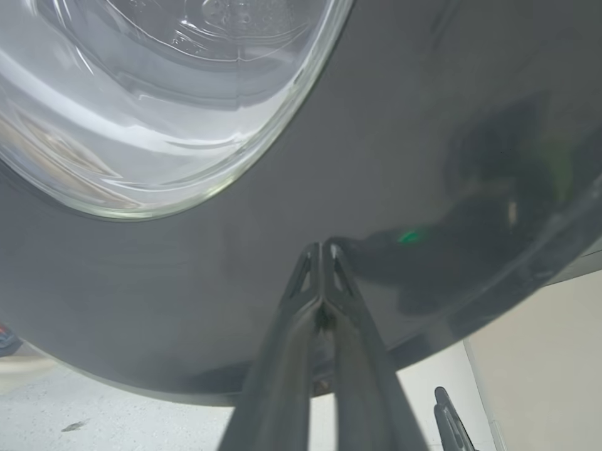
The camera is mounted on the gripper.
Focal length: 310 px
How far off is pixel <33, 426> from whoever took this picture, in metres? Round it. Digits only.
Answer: 0.43
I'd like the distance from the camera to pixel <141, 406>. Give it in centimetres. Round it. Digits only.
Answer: 54
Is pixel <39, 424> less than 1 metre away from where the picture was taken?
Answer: Yep.
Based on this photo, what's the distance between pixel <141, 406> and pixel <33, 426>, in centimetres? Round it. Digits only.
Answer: 15
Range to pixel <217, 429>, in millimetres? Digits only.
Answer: 626
